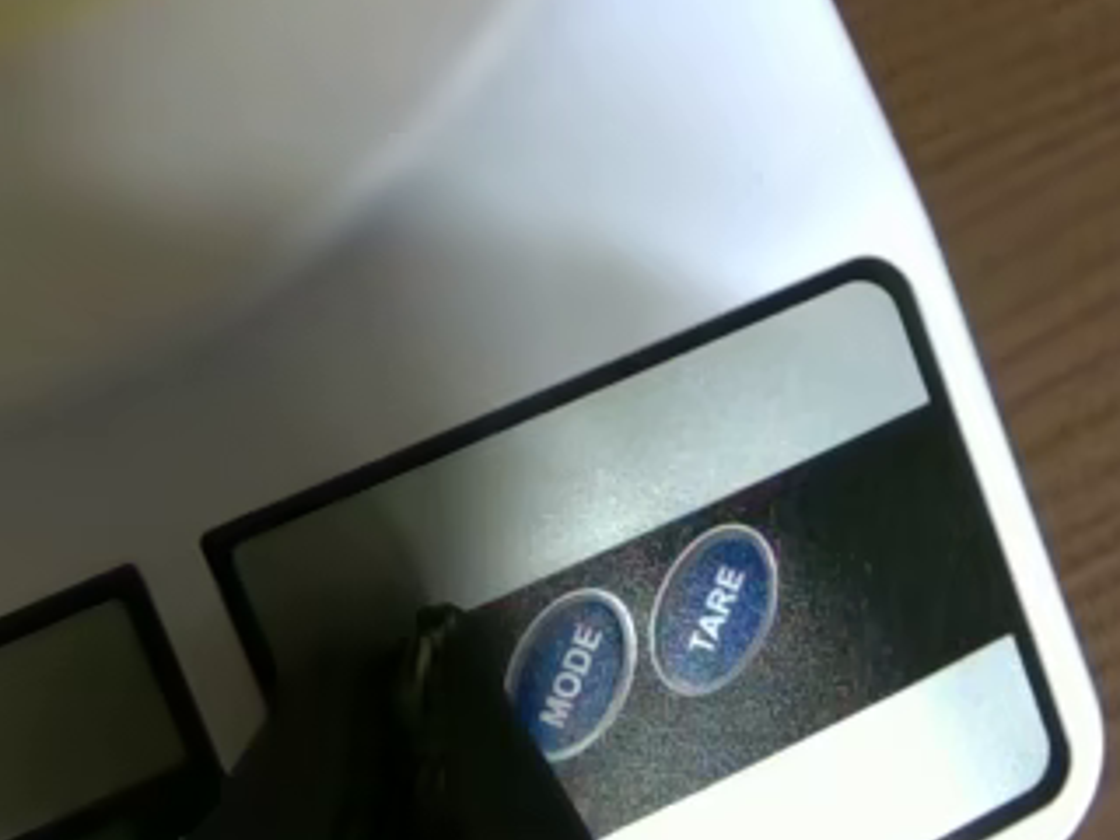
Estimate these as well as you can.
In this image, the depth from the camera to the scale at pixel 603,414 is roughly 10 cm.
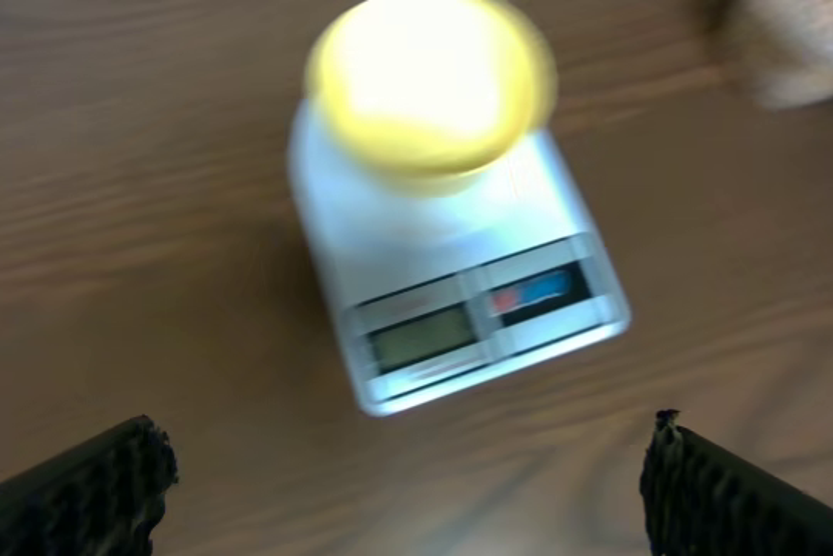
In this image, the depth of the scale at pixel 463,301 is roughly 28 cm.
